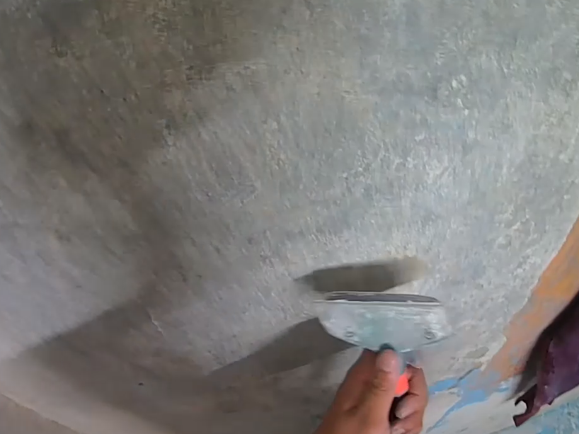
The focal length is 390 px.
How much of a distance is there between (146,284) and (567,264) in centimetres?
43.9

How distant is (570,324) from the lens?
1.428ft

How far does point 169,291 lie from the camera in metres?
0.31

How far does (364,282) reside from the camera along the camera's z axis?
13.05 inches

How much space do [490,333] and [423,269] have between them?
228mm

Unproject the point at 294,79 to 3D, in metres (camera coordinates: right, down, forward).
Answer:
(0.002, -0.071, 0.193)

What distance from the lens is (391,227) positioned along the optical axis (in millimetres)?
284

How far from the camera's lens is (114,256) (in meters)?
0.27

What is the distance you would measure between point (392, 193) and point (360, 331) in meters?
0.11

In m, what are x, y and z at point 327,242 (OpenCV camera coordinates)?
(0.028, 0.019, 0.287)

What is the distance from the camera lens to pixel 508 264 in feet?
1.12

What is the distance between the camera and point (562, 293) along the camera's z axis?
16.14 inches

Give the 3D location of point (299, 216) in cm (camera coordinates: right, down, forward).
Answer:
(0.7, 0.0, 26.4)

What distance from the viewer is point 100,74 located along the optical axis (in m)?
0.17

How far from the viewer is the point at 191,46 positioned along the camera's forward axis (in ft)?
0.56

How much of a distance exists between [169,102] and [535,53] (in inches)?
8.26
